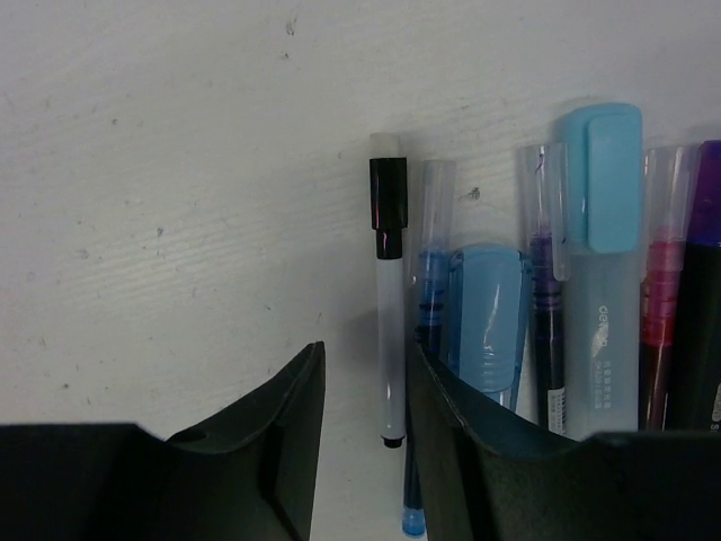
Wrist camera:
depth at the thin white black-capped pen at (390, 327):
15.6 cm
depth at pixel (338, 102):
14.9 cm
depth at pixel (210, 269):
16.3 cm
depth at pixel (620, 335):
14.5 cm
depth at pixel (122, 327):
17.0 cm
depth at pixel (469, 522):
6.1 cm
